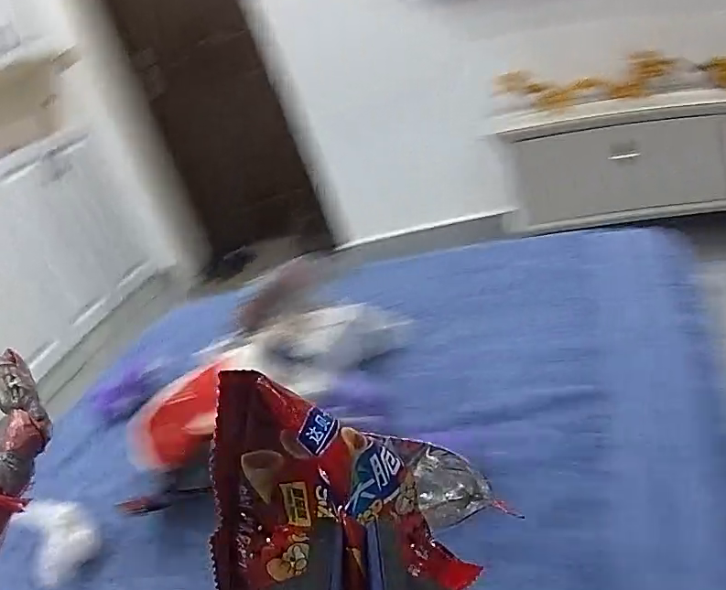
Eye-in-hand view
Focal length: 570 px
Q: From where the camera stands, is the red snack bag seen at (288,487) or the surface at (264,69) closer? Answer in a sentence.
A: Between the surface at (264,69) and the red snack bag seen at (288,487), the nearer to the camera turns out to be the red snack bag seen at (288,487).
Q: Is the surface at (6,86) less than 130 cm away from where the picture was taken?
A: no
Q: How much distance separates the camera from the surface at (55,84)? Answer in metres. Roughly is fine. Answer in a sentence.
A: The surface at (55,84) has a depth from the camera of 2.31 m.
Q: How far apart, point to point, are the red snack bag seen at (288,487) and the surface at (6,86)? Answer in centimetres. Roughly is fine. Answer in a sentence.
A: In the real scene, the red snack bag seen at (288,487) and the surface at (6,86) are separated by 279 cm, point to point.
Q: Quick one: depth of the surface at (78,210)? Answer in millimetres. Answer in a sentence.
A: The camera sees the surface at (78,210) at a depth of 2241 mm.
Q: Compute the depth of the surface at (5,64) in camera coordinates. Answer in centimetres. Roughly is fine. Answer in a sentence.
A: Relative to the camera, the surface at (5,64) sits at a depth of 193 cm.
